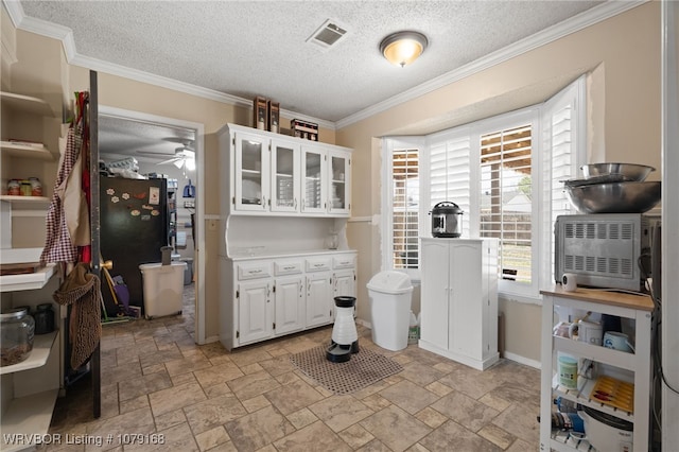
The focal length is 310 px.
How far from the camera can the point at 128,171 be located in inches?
176

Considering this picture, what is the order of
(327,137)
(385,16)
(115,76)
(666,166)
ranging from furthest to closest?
1. (327,137)
2. (115,76)
3. (385,16)
4. (666,166)

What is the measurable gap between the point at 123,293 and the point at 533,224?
5.02 m

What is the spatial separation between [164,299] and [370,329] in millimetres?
2892

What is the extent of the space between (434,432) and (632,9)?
289cm

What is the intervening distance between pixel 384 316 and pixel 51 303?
8.84 ft

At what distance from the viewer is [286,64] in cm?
271

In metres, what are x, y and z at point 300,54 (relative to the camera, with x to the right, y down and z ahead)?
(-0.32, -1.43, 2.56)

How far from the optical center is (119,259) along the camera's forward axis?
434 cm

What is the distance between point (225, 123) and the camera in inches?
135

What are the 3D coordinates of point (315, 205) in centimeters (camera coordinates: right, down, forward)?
(-29, -25, 374)

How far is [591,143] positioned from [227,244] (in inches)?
127

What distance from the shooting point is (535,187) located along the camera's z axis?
272cm

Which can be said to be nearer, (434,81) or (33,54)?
(33,54)

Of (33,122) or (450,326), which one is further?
(450,326)

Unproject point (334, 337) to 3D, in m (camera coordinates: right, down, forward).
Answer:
(-0.05, 1.08, 2.96)

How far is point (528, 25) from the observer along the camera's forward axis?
2.21 m

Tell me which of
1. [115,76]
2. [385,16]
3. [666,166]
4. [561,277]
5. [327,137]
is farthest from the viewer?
[327,137]

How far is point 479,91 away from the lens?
2709mm

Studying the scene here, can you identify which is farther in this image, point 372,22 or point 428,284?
point 428,284

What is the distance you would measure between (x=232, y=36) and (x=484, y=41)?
1932 millimetres

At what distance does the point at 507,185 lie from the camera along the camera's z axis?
291cm

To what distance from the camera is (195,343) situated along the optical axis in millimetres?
3273
